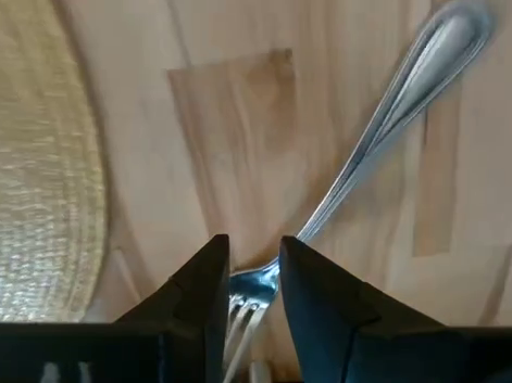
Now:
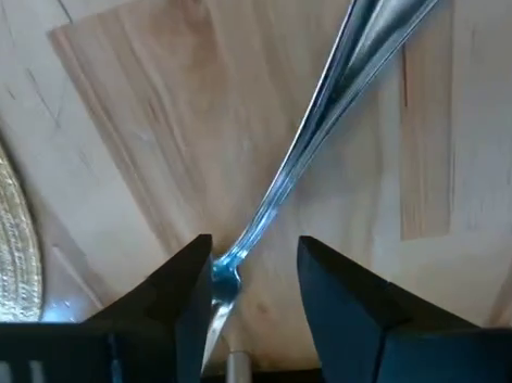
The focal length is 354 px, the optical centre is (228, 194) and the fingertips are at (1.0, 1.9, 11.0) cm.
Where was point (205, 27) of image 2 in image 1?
[289, 80]
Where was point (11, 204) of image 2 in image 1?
[94, 207]
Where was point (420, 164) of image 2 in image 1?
[431, 196]
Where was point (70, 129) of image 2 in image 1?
[164, 150]
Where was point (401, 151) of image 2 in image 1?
[419, 185]
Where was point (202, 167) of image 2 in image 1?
[264, 186]
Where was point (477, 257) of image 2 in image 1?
[469, 274]
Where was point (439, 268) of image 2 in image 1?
[439, 282]
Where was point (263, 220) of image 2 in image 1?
[307, 235]
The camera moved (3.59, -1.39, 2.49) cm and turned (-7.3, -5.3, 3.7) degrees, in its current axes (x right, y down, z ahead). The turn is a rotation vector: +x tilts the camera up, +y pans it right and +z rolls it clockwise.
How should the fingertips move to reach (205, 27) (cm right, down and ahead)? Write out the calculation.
Same point in image 1: (289, 80)
Lens distortion: small
With the camera's turn undone = (289, 80) rotated by (7.3, 5.3, -3.7) degrees = (318, 20)
Disparity in x = 318 - 205 = 113 px
Pixels from centre = 318 - 228 = 90 px
Depth = (focal length * move right - pixels from centre * move ahead) / disparity = (354 * 3.59 - 90 * 2.49) / 113 = (1270.86 - 224.1) / 113 = 1046.76 / 113 = 9.3 cm
Right of the camera = (x - centre x) * depth / focal length = (205 - 228) * 9.3 / 354 = -0.6 cm
Down from the camera = (y - centre y) * depth / focal length = (27 - 194) * 9.3 / 354 = -4.4 cm
From the fingertips = (right, down, depth) - fingertips = (-0.6, -4.4, 9.3) - (1.0, 1.9, 11.0) = (-1.6, -6.3, -1.7) cm
Would closing now pinch that exact spot? no
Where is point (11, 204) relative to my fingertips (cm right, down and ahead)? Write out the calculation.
Same point in image 1: (94, 207)
Lens distortion: small
With the camera's turn undone = (94, 207) rotated by (7.3, 5.3, -3.7) degrees = (130, 169)
Disparity in x = 130 - 11 = 119 px
Pixels from centre = 130 - 228 = -98 px
Depth = (focal length * move right - pixels from centre * move ahead) / disparity = (354 * 3.59 - (-98) * 2.49) / 119 = (1270.86 - (-244.02)) / 119 = 1514.88 / 119 = 12.7 cm
Right of the camera = (x - centre x) * depth / focal length = (11 - 228) * 12.7 / 354 = -7.8 cm
Down from the camera = (y - centre y) * depth / focal length = (204 - 194) * 12.7 / 354 = 0.4 cm
From the fingertips = (right, down, depth) - fingertips = (-7.8, 0.4, 12.7) - (1.0, 1.9, 11.0) = (-8.8, -1.5, 1.7) cm
Would closing now pinch that exact spot? no
